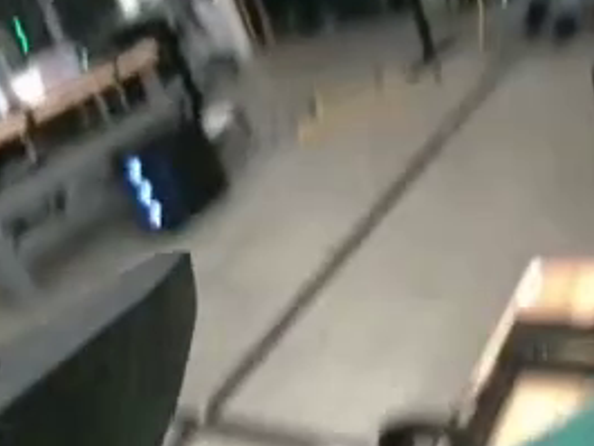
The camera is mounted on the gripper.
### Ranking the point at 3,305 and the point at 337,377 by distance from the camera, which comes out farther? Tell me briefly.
Looks like the point at 3,305.

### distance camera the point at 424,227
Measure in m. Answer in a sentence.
It's about 2.85 m away.

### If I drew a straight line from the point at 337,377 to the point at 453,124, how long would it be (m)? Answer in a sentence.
That's roughly 1.83 m.

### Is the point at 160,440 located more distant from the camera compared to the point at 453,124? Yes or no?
No

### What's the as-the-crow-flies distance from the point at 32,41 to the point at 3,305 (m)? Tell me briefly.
About 1.27 m apart.

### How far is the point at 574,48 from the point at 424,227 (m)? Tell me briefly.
Looks like 1.85 m.

